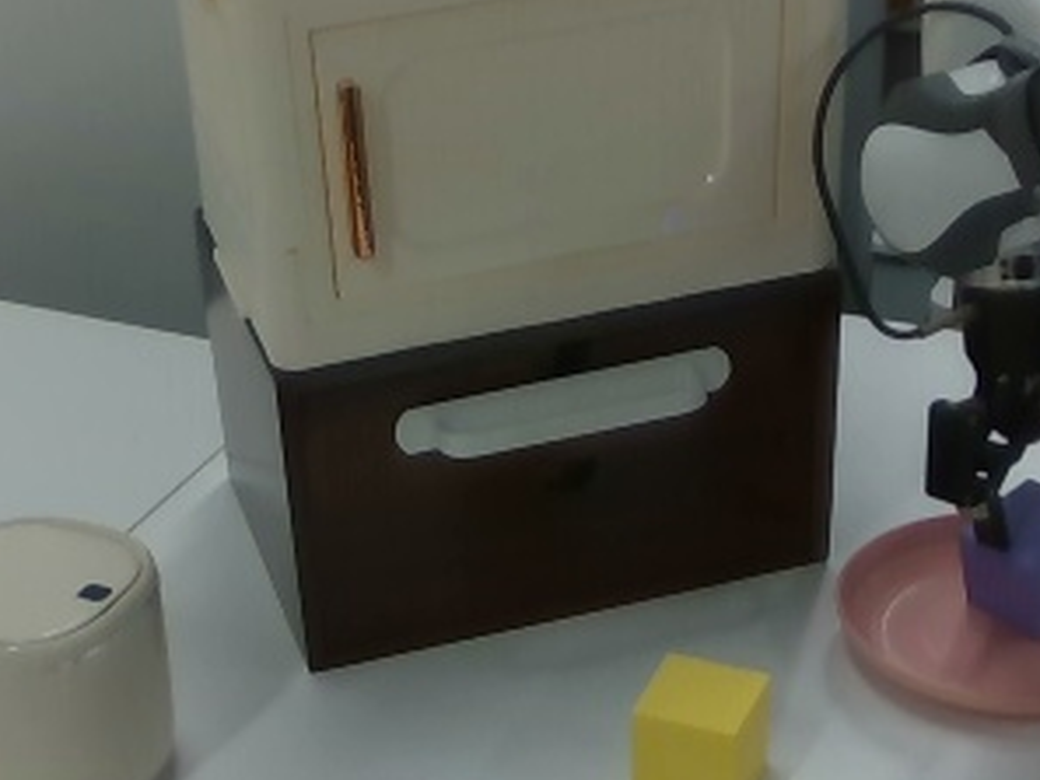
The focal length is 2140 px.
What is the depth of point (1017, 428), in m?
1.235
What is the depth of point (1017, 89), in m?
0.974
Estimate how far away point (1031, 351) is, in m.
1.202
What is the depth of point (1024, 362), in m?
1.207
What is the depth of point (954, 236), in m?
1.047
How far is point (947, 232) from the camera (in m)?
1.048
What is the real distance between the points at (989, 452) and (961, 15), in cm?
26.1
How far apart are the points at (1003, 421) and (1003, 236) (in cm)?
20.7
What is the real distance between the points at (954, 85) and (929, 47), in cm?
11.6
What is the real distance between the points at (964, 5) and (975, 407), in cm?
23.2
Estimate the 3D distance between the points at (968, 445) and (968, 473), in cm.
1.7
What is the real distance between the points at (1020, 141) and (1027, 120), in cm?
1.1
